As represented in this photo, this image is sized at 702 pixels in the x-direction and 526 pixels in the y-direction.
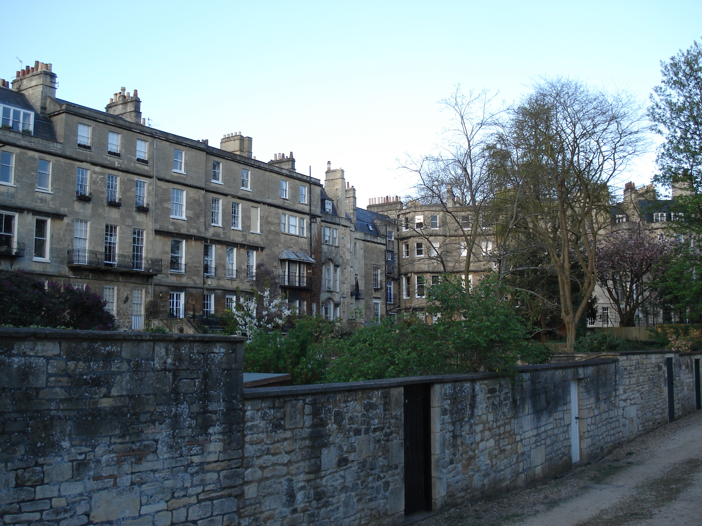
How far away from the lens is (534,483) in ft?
45.0

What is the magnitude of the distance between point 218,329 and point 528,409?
72.8ft

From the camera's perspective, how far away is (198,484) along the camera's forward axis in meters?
7.13

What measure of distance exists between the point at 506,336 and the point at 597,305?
43.3 m

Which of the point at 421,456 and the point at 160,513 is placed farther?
the point at 421,456

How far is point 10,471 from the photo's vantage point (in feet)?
19.2

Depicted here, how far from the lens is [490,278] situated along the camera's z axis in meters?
13.2

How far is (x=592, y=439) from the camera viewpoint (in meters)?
16.7

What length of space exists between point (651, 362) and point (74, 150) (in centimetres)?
2532

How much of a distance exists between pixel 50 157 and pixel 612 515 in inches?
1030

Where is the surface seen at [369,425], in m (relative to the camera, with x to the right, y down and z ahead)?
(0.27, 2.42, 9.43)

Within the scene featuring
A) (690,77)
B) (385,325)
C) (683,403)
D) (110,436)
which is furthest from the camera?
(690,77)

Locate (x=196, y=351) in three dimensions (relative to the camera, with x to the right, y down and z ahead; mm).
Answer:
(-1774, 1018, 7266)

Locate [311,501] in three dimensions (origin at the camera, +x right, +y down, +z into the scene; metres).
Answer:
(-0.52, 3.16, 8.35)

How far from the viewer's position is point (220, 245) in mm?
35125

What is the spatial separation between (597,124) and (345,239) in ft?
75.3

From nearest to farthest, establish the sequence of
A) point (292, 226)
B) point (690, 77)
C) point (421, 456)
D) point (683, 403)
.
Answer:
point (421, 456)
point (683, 403)
point (690, 77)
point (292, 226)

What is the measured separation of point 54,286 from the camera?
74.9ft

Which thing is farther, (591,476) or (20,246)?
(20,246)

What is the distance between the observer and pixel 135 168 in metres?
31.1

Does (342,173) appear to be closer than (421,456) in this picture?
No

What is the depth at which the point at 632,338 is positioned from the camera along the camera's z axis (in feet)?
130

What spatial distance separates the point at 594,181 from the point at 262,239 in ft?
64.3
